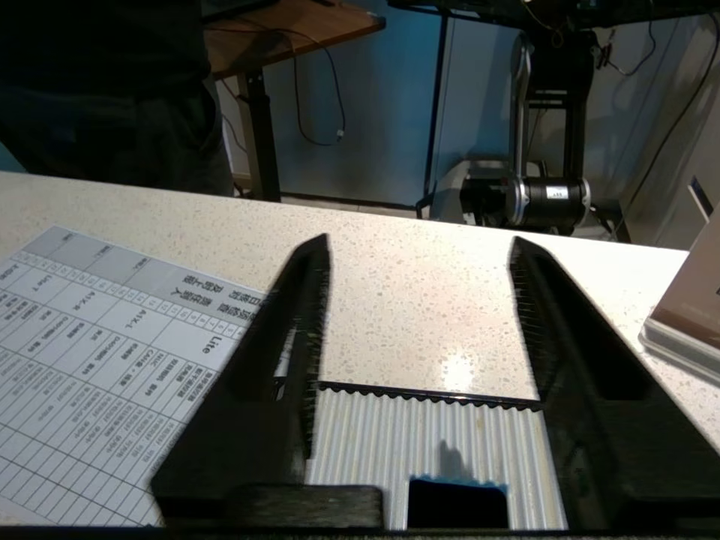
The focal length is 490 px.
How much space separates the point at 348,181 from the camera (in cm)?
187.2

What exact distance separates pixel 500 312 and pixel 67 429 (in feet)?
1.053

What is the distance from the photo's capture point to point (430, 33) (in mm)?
1461

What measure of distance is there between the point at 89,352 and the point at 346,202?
1571 mm

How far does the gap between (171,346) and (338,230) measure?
18.5cm

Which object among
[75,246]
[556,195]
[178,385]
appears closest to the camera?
[178,385]

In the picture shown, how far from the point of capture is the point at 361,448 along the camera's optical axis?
6.22 inches

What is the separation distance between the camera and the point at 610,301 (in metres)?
0.404

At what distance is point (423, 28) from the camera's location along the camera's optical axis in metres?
1.453

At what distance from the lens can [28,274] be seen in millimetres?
425

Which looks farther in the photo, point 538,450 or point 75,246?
point 75,246

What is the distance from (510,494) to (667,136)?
1594 millimetres

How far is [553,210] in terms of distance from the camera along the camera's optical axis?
116.5 cm

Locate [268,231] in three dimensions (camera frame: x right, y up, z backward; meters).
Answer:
(-0.086, 0.036, -0.469)

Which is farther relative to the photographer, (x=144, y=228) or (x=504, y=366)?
(x=144, y=228)

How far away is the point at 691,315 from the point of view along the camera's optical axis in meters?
0.356

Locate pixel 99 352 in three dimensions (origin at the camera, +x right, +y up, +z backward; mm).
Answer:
(-192, -61, -365)

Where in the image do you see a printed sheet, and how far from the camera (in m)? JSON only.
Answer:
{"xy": [48, 360], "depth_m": 0.361}
